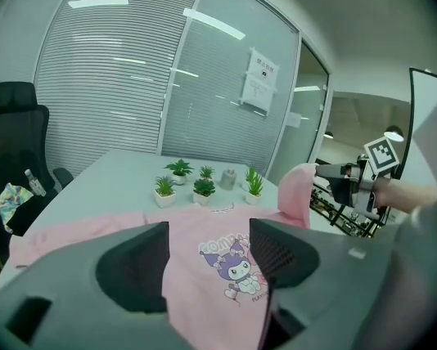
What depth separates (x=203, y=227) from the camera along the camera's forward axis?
31.6 cm

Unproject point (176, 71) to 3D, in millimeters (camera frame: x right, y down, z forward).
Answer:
(-260, -662, 603)

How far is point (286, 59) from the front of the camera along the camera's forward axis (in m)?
0.835

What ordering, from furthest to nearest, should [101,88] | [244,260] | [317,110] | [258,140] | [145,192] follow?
[317,110], [258,140], [101,88], [145,192], [244,260]

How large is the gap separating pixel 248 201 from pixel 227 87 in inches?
31.72

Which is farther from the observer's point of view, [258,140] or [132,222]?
[258,140]

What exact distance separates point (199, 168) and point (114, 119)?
644 millimetres

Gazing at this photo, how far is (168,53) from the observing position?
522 mm

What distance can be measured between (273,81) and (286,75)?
0.698ft

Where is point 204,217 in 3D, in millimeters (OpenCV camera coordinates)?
(-40, 124, 354)

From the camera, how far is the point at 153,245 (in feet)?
0.222

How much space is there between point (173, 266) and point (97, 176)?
0.433 m

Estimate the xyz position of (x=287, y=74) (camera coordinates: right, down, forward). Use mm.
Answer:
(712, -964, 918)

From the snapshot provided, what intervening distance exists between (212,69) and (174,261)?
40.16 inches

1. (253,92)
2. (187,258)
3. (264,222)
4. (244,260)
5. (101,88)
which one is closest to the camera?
(264,222)

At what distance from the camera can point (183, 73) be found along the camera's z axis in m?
0.625

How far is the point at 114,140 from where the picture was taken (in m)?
0.630

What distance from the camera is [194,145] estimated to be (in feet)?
2.911

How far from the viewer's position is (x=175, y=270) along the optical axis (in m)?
0.195

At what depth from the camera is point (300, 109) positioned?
4.960 ft

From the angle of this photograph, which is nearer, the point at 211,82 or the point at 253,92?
the point at 211,82

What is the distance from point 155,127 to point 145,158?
0.234 meters

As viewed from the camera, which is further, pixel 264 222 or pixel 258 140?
pixel 258 140
